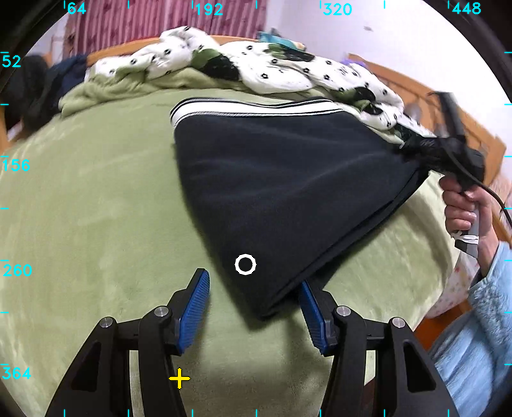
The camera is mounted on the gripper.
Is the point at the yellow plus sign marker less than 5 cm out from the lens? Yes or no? no
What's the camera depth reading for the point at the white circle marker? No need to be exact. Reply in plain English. The point at the white circle marker sits about 12 cm away.
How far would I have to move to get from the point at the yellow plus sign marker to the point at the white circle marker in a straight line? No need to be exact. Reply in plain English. Around 9 cm.
